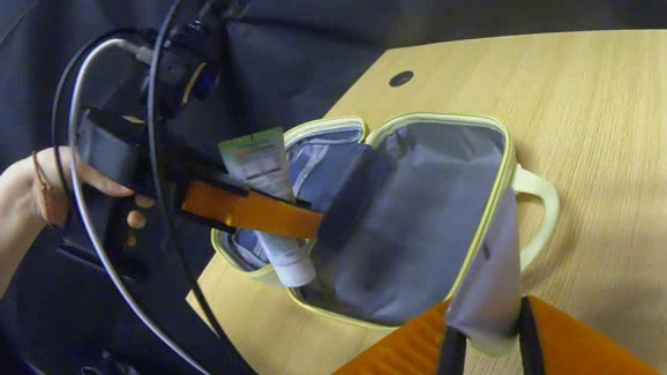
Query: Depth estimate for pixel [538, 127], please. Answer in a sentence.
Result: From where the picture was taken, pixel [538, 127] is about 430 mm away.
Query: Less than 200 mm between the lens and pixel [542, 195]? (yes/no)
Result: No
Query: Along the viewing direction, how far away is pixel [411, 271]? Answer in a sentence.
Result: Seen from the camera, pixel [411, 271] lies at a depth of 408 mm.
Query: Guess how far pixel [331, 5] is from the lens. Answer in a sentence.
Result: The z-distance from the camera to pixel [331, 5] is 784 mm.
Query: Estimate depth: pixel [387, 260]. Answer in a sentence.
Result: The depth of pixel [387, 260] is 439 mm.
